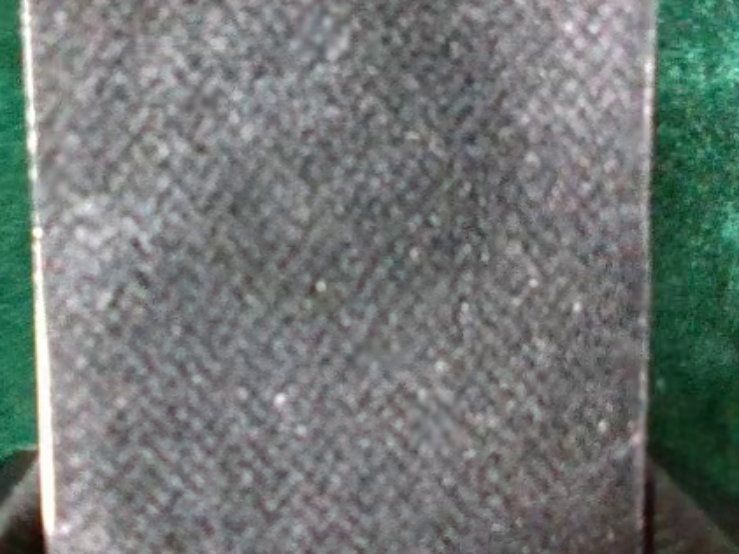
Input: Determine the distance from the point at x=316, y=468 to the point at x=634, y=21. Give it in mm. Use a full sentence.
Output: Measured in 3D, the distance from the point at x=316, y=468 to the point at x=634, y=21 is 47 millimetres.
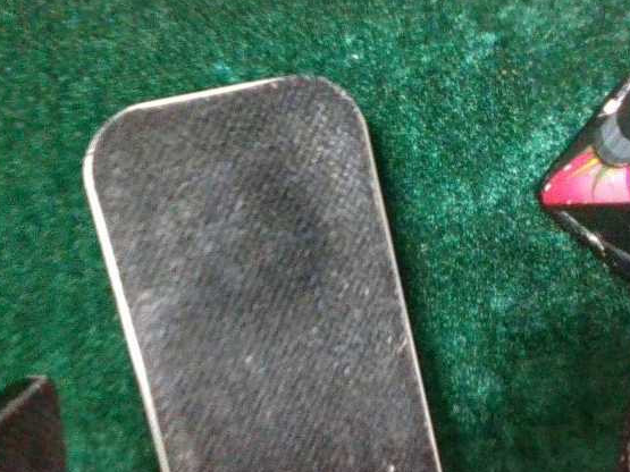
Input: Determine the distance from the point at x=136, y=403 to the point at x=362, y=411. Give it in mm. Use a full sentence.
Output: Measured in 3D, the distance from the point at x=136, y=403 to the point at x=362, y=411 is 59 millimetres.
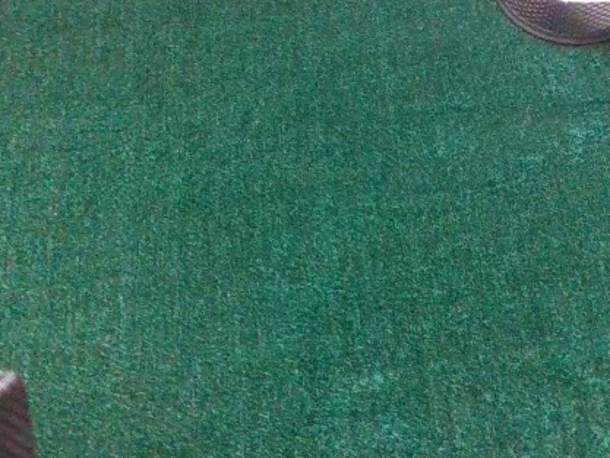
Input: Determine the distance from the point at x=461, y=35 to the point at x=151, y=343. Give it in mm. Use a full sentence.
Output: Measured in 3D, the distance from the point at x=461, y=35 to the point at x=151, y=343 is 232 millimetres.
